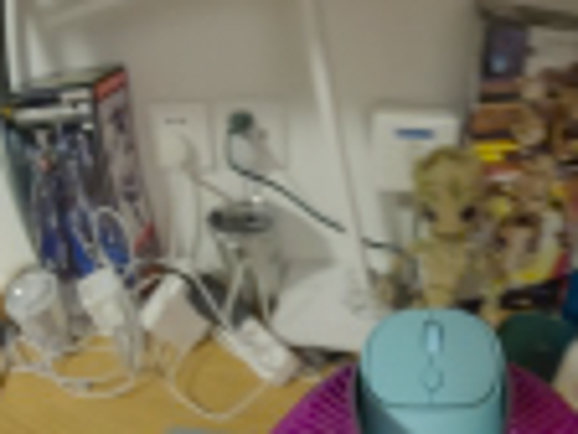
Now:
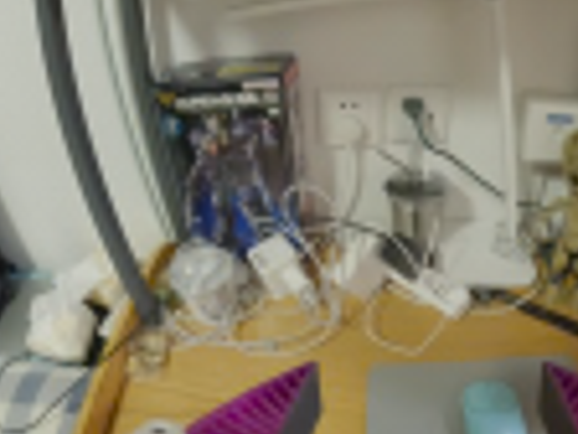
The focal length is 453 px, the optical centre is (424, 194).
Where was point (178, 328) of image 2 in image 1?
[15, 351]
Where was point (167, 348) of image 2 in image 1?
[5, 370]
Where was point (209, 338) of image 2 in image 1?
[38, 367]
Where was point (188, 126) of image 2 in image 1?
[24, 141]
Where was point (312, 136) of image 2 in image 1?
[146, 158]
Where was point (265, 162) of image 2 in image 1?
[88, 183]
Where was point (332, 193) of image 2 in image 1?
[174, 225]
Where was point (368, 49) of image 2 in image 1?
[193, 54]
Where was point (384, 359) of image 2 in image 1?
[185, 421]
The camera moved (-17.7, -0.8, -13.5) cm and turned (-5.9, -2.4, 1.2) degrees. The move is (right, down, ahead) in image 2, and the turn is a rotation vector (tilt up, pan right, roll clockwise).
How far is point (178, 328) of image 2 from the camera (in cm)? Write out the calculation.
Match in image 1: (15, 351)
Lens distortion: too large to triangulate
Depth by eye ≈ 54.9 cm
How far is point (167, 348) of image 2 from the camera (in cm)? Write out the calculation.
Match in image 1: (5, 370)
Lens distortion: too large to triangulate
Depth by eye ≈ 52.2 cm
